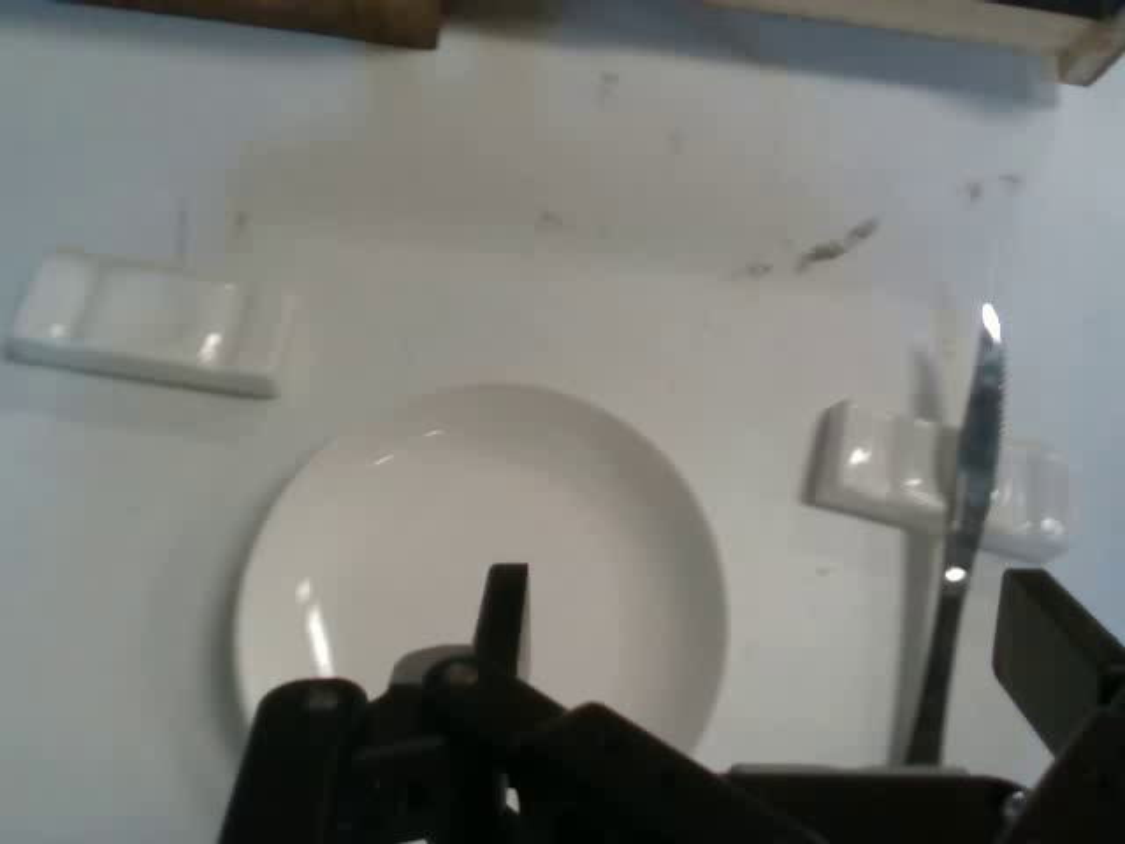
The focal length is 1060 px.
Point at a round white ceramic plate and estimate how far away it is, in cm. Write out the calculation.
Pixel: (380, 540)
Edge pixels: (258, 540), (719, 576)
Size in pixels = sqrt((719 - 258)^2 + (576 - 540)^2) = 462 px
Physical size: about 17.5 cm
Depth = focal length * physical size / size in pixels = 1060 * 17.5 / 462 = 40.2 cm
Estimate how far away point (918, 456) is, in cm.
43.9
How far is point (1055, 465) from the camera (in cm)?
44.7
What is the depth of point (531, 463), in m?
0.43
